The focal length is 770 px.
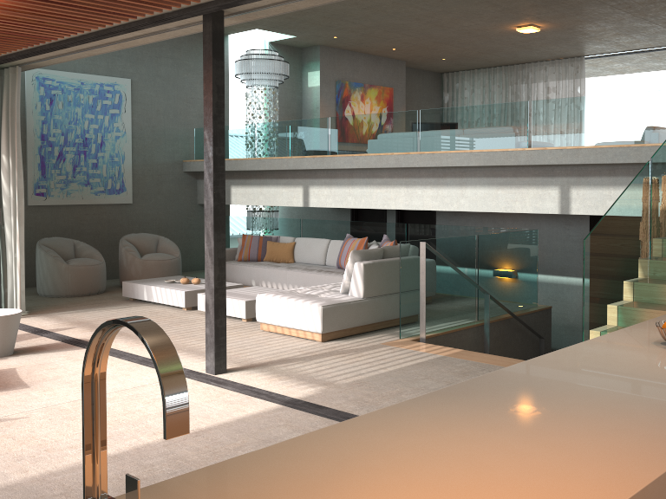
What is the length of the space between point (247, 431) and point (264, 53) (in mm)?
10138

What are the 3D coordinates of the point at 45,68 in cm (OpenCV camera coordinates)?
(-434, -274, 1172)

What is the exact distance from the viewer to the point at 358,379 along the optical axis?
6145 millimetres

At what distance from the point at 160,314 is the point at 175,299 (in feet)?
1.09

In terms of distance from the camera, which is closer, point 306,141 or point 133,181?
point 306,141

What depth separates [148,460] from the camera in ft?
14.7

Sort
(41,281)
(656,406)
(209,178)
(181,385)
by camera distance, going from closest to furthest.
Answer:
(181,385)
(656,406)
(209,178)
(41,281)

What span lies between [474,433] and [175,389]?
42.7 inches

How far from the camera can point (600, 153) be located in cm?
809

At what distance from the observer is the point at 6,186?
9.32 m

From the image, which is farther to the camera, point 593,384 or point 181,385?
point 593,384

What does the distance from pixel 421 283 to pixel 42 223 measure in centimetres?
681

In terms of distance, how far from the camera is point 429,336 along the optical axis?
7853 millimetres

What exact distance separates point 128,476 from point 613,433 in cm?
125

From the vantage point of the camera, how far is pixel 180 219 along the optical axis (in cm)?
1359

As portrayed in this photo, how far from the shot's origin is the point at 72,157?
1209cm

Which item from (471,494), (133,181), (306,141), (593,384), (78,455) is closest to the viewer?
(471,494)

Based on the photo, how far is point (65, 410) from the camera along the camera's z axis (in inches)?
216

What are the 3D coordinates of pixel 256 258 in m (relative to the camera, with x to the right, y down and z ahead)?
(-1.13, 0.13, 11.45)

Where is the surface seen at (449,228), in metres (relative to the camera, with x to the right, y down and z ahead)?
(1.62, -0.30, 10.56)

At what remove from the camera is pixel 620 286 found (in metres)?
6.41

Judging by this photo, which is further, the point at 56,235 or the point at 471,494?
the point at 56,235

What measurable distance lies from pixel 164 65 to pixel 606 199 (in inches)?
317
